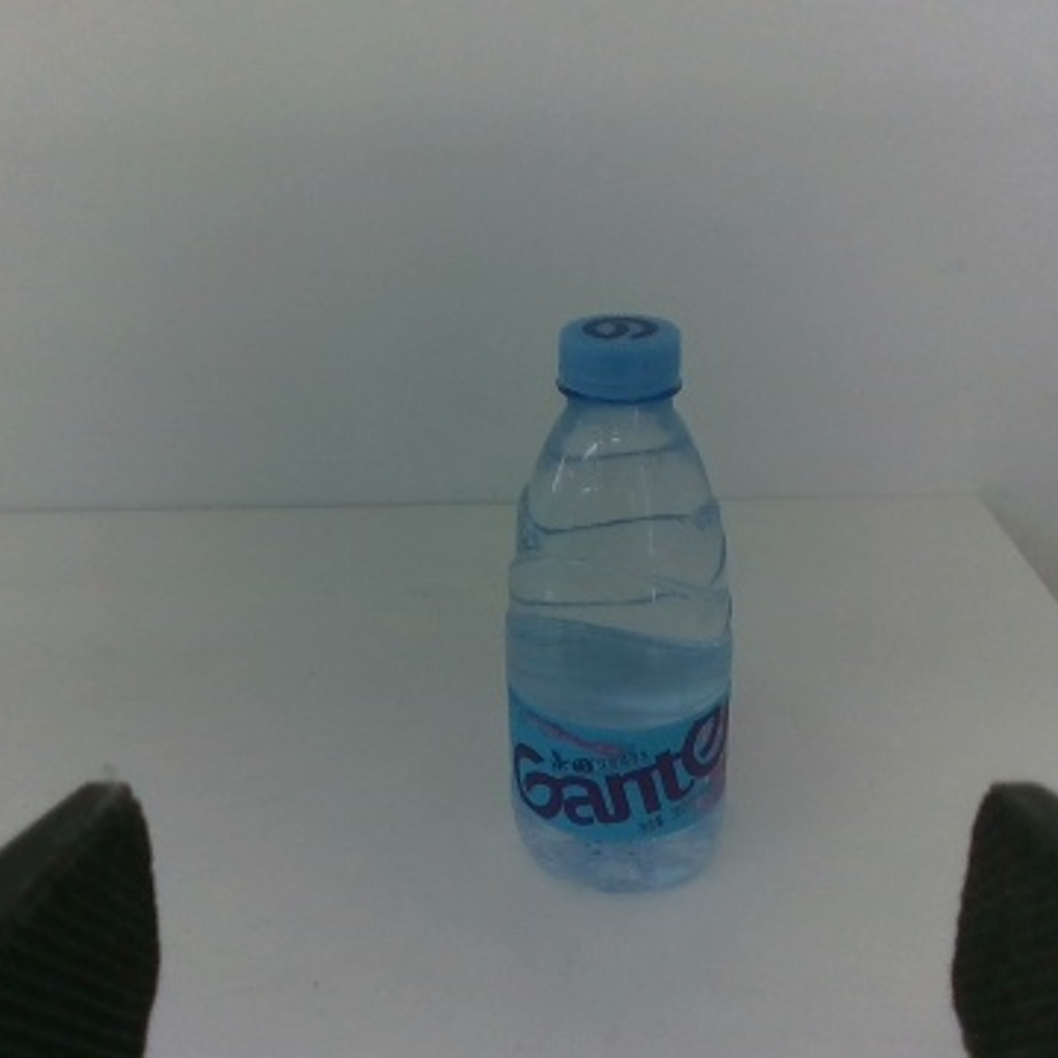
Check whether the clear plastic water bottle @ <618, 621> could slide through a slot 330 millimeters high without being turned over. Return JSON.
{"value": true}
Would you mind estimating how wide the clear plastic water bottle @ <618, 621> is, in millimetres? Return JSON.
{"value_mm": 62}
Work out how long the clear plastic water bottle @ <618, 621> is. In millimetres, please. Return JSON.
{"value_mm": 163}
